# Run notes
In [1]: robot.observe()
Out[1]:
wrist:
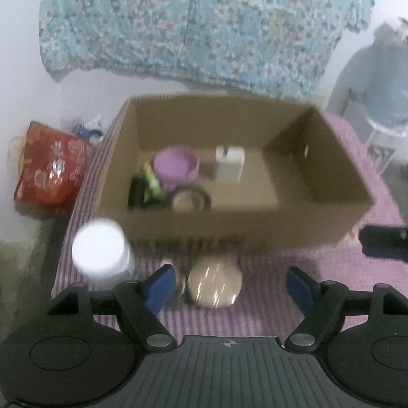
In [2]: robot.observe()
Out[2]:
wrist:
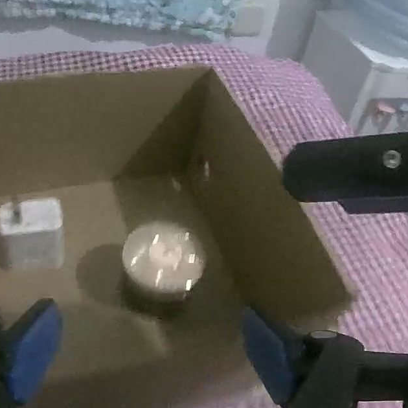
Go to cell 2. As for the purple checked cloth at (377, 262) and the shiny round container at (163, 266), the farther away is the purple checked cloth.
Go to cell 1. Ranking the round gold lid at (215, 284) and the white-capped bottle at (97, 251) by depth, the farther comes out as the round gold lid.
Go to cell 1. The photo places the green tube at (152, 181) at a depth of 33.2 cm.
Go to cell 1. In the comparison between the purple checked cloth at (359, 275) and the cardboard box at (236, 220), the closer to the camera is the cardboard box.
